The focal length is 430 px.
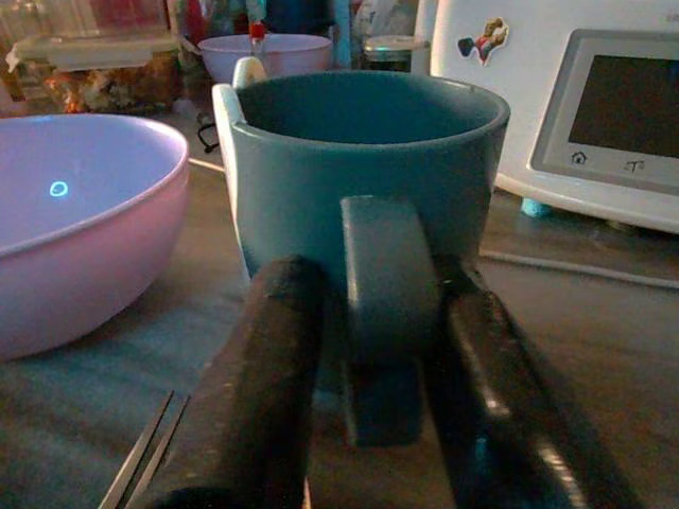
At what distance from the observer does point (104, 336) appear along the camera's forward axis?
17.5 centimetres

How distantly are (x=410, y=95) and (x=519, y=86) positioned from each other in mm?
110

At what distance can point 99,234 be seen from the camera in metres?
0.135

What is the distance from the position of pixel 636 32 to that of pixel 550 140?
0.059 m

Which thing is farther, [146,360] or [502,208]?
[502,208]

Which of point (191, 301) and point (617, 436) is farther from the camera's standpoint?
point (191, 301)

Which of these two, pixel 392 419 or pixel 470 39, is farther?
pixel 470 39

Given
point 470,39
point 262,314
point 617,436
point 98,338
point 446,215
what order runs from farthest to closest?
1. point 470,39
2. point 98,338
3. point 617,436
4. point 446,215
5. point 262,314

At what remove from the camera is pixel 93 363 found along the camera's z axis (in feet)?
0.535

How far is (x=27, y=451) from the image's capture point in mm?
132

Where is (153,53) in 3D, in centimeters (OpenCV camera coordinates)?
(-21.3, -22.2, 49.0)

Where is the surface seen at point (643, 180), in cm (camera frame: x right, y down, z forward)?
(15.6, -3.4, 21.9)

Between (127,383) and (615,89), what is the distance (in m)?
0.256

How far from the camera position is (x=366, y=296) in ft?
0.227

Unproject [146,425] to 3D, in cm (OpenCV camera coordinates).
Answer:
(-6.3, 5.9, 14.0)

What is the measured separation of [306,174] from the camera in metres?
0.089

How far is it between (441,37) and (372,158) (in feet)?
0.652

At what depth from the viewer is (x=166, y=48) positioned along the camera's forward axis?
1.662ft

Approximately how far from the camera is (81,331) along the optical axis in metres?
0.159

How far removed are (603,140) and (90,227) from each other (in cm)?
23.8

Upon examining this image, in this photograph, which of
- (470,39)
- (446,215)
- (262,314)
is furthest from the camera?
(470,39)

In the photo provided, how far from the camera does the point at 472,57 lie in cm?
24.2

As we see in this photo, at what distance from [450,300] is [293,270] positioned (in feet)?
0.096
